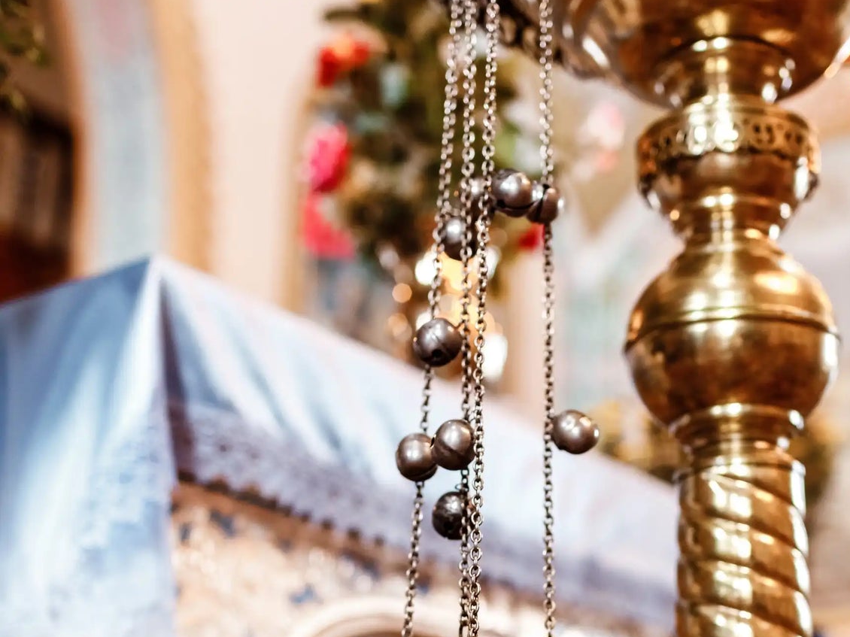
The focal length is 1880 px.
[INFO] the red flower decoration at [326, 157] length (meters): 0.1
